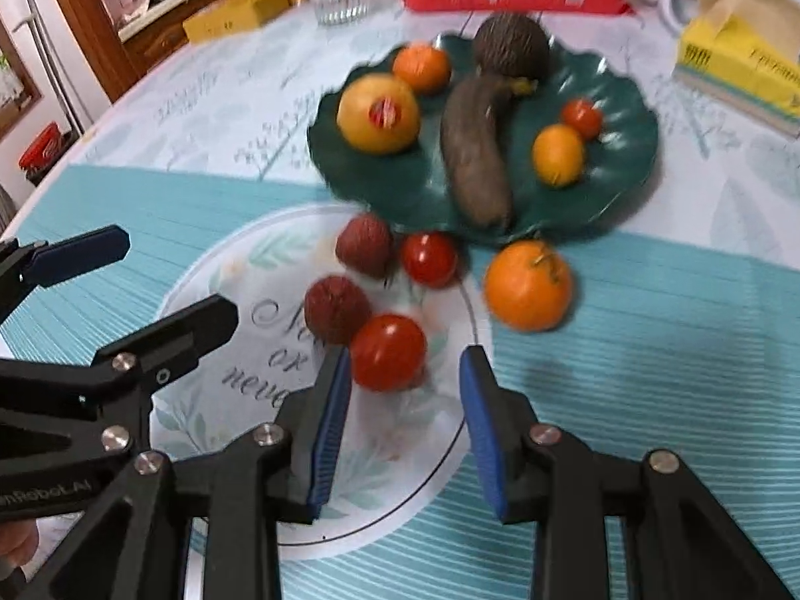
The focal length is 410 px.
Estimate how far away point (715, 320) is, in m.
0.16
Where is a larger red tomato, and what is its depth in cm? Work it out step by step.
Pixel: (388, 351)
Edges: (388, 313), (388, 393)
Size in pixels = 393 - 313 = 80 px
Actual size ~ 3.4 cm
Depth = focal length * actual size / size in pixels = 410 * 3.4 / 80 = 17.4 cm
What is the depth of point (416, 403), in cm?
17.0
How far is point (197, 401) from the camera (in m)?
0.18
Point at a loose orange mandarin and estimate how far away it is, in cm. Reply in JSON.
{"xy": [527, 284], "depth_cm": 16.3}
